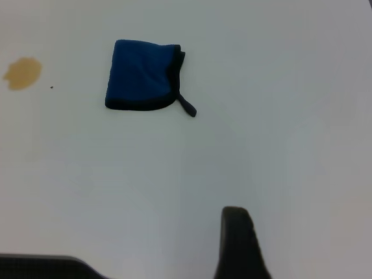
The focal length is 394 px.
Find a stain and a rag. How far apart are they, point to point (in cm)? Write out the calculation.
Stain: pixel (23, 73), depth ≈ 60.2 cm
Rag: pixel (141, 74), depth ≈ 58.6 cm
Difference in the image plane ≈ 18.0 cm
Depth difference = 60.2 − 58.6 = 1.6 cm
Distance = √(difference in the image plane² + depth difference²) = √(18.0² + 1.6²) = 18.1 cm
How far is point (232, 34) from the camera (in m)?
0.645
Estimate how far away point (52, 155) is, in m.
0.527
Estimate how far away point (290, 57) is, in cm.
61.6
